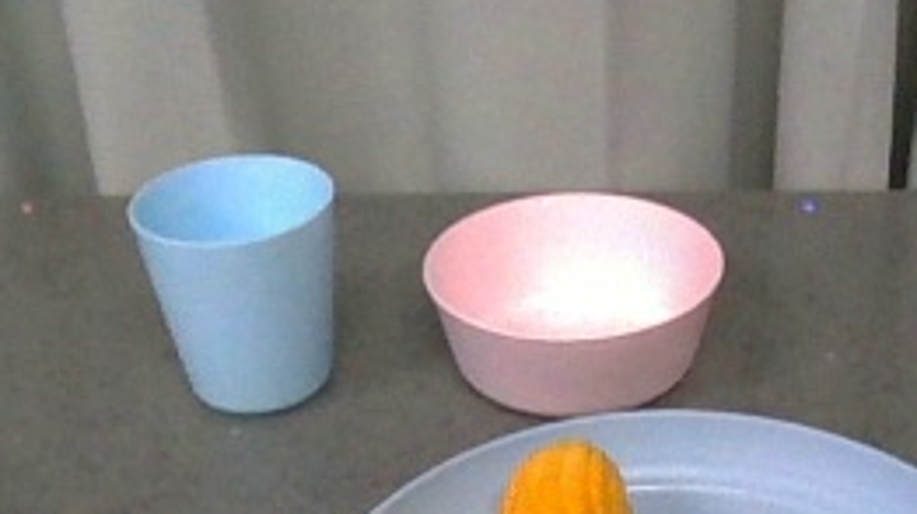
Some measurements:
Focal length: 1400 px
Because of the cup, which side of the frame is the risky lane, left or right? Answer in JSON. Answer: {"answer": "left"}
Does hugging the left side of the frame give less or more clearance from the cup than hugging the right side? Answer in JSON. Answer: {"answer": "less"}
